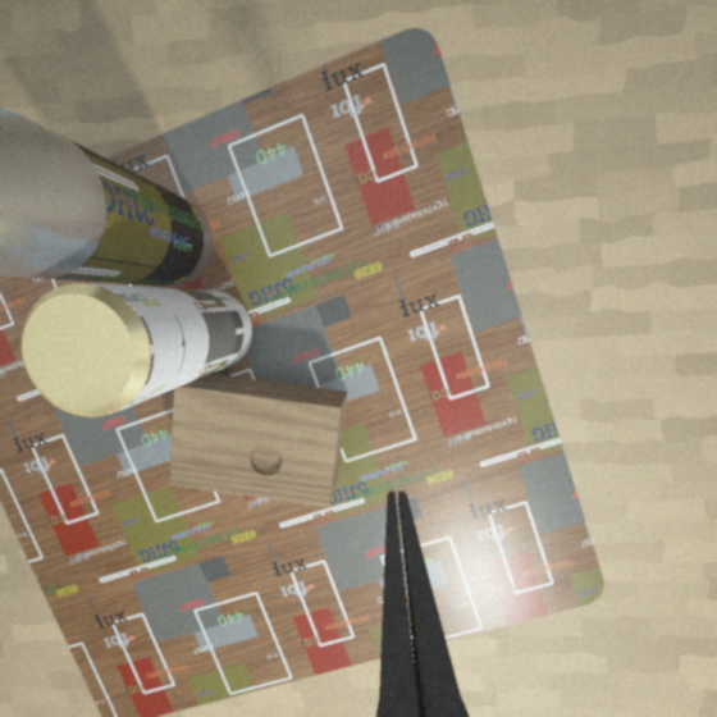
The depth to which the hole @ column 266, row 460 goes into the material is 0.004m.
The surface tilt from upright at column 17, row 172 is 26 deg.
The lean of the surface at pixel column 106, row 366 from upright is 90 deg.
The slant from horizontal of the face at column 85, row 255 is 90 deg.
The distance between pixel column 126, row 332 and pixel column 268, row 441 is 0.119m.
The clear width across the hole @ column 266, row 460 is 0.020m.
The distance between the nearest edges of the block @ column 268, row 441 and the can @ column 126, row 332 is 0.006m.
